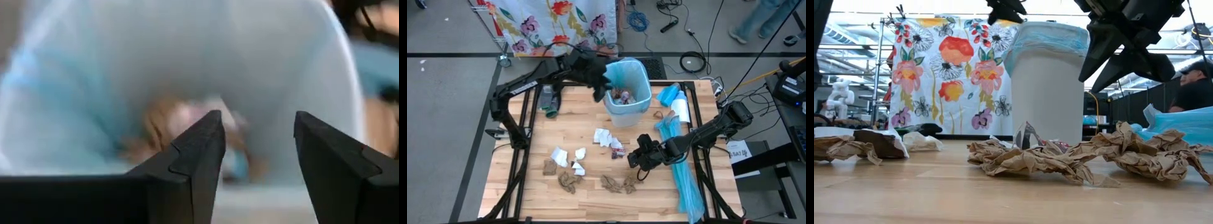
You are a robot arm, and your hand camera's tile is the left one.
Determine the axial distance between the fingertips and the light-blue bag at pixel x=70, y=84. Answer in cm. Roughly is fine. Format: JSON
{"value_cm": 8}
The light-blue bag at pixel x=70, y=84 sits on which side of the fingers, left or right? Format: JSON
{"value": "left"}
